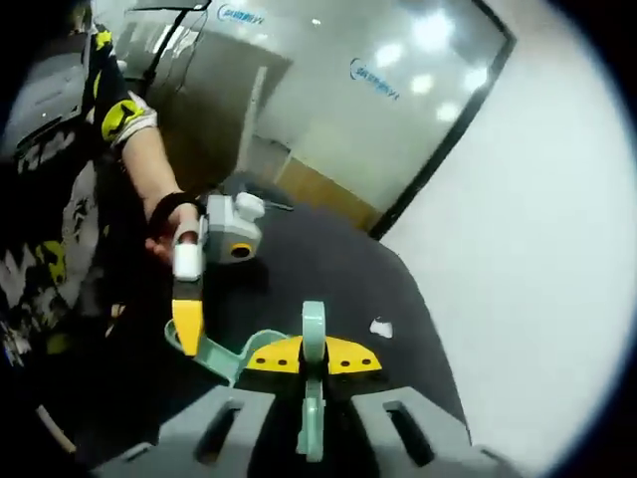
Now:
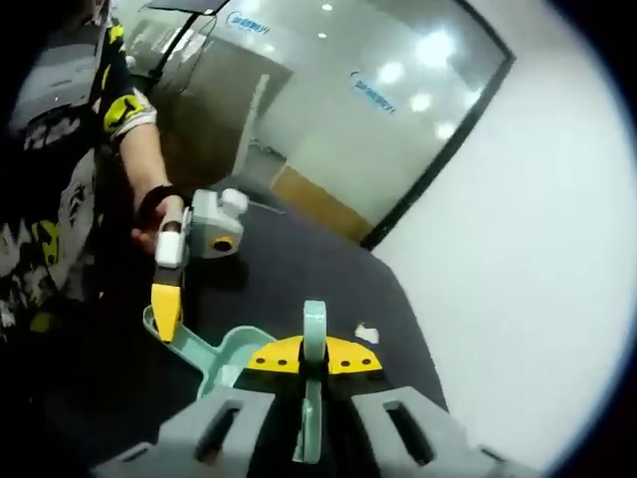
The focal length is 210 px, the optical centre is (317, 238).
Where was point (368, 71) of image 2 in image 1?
[368, 56]
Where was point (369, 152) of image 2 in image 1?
[375, 139]
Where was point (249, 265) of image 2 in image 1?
[268, 268]
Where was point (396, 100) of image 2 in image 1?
[399, 85]
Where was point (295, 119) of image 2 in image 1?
[297, 109]
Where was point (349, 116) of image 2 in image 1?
[352, 103]
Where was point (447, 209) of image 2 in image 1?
[455, 195]
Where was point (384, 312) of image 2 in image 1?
[397, 305]
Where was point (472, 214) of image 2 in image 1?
[480, 200]
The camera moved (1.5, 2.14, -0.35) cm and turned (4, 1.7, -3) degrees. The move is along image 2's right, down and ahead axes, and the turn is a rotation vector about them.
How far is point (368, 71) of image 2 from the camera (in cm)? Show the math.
In image 1: (368, 56)
Lens distortion: too large to triangulate
Depth by eye ~ 65.4 cm
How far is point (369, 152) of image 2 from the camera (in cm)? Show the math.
In image 1: (375, 139)
Lens distortion: too large to triangulate
Depth by eye ~ 85.7 cm
